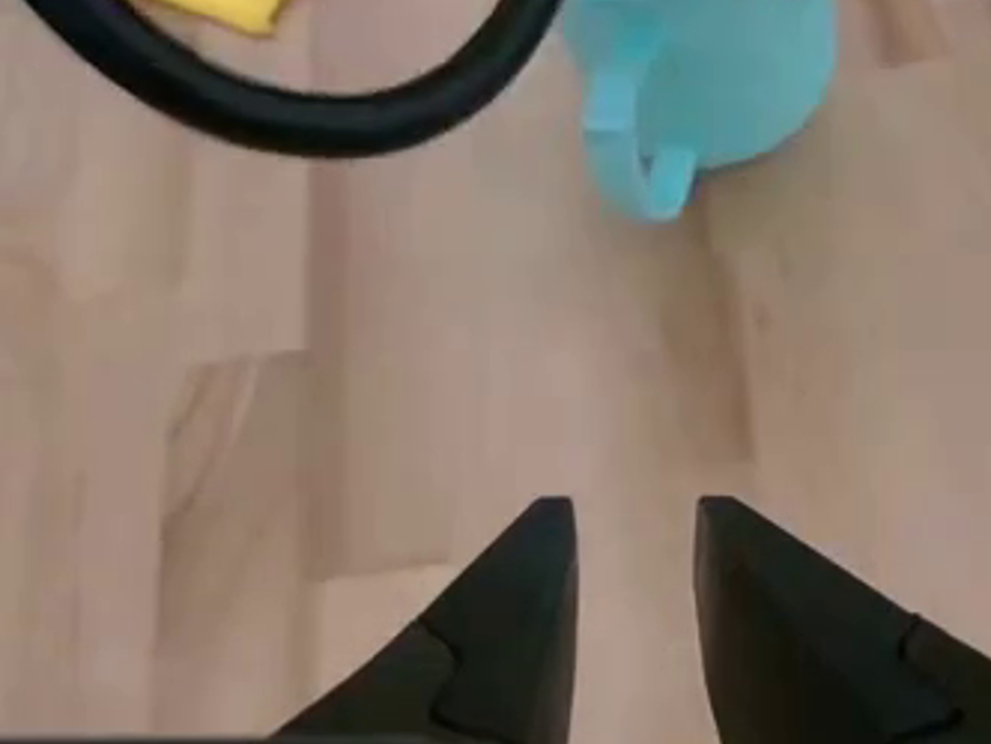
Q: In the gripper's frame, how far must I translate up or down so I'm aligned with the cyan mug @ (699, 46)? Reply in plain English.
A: For the arm to point straight at the cyan mug @ (699, 46), its up/down shift in the gripper's frame is 4.5 centimeters up.
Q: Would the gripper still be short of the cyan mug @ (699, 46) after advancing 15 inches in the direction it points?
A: nope
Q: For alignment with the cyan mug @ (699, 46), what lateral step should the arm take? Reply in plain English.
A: The lateral offset of the cyan mug @ (699, 46) from the gripper fingertips is 2.8 centimeters right.
